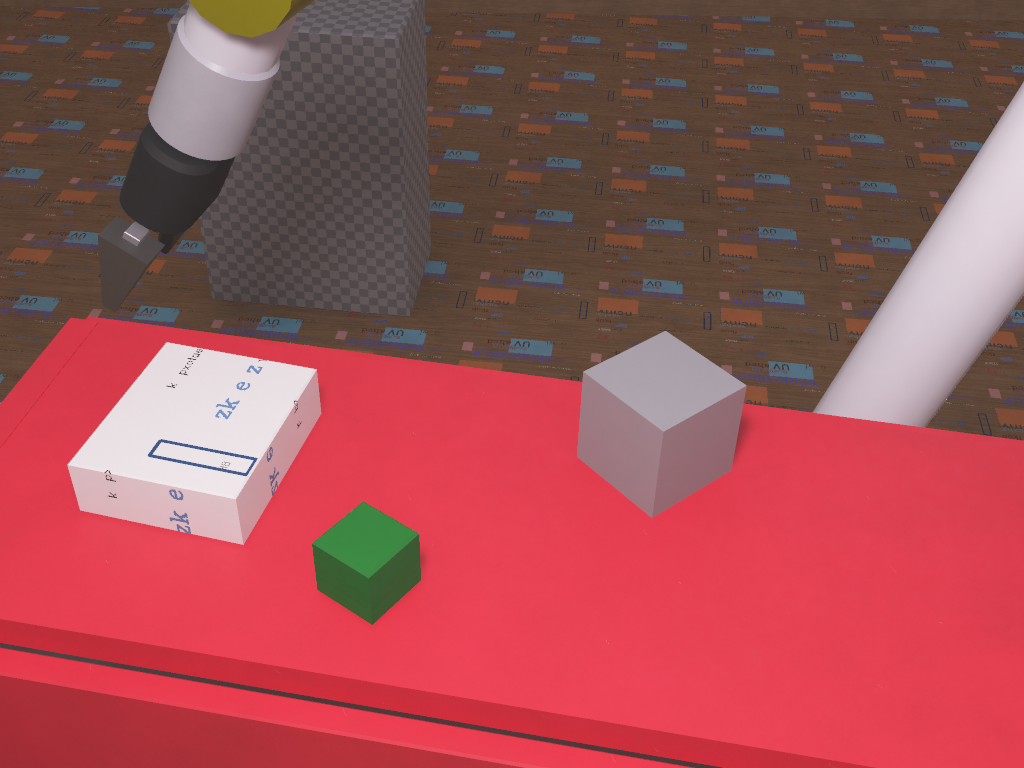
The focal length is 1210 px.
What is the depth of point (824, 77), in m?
3.408
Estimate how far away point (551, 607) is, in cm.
46.2
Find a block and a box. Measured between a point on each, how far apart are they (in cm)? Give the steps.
Block: pixel (659, 422), depth ~ 47.5 cm
Box: pixel (198, 442), depth ~ 49.1 cm
Offset in the image plane ~ 18.6 cm
Depth offset = 49.1 - 47.5 = 1.6 cm
Straight-line distance = sqrt(offset in the image plane**2 + depth offset**2) = sqrt(18.6**2 + 1.6**2) = 18.7 cm
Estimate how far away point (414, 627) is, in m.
0.453
